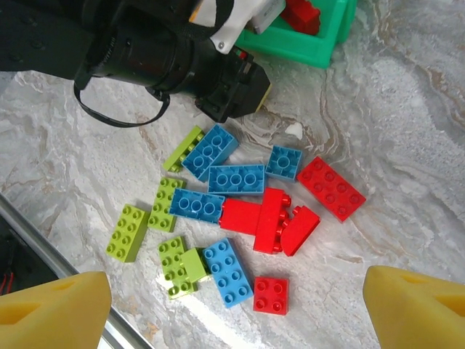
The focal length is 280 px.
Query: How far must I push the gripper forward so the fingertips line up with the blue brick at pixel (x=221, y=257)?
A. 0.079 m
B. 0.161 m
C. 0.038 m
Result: B. 0.161 m
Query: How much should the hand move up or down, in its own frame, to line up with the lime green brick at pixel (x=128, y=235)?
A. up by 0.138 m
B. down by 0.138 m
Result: B. down by 0.138 m
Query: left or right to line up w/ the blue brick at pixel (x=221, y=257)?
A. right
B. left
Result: B. left
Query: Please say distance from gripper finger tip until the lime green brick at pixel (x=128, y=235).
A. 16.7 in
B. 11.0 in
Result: B. 11.0 in
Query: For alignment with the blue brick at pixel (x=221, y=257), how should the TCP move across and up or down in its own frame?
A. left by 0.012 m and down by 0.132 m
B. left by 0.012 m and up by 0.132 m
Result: A. left by 0.012 m and down by 0.132 m
